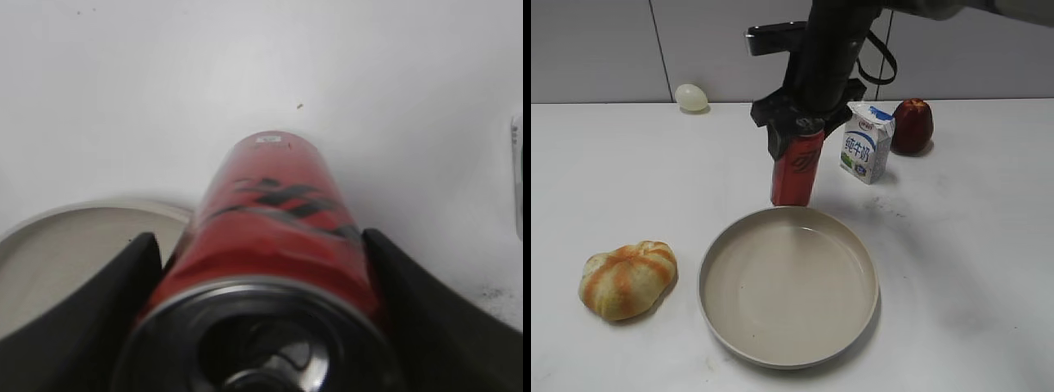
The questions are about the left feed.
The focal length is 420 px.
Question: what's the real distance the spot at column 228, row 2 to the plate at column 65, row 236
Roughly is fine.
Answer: Somewhere around 6in.

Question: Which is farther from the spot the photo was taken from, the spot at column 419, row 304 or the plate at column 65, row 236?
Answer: The plate at column 65, row 236 is deeper.

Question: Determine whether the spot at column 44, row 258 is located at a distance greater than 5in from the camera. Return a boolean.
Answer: True

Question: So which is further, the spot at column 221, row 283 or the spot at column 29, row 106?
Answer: Probably the spot at column 29, row 106.

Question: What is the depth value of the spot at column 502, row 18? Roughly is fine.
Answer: About 8in from the camera.

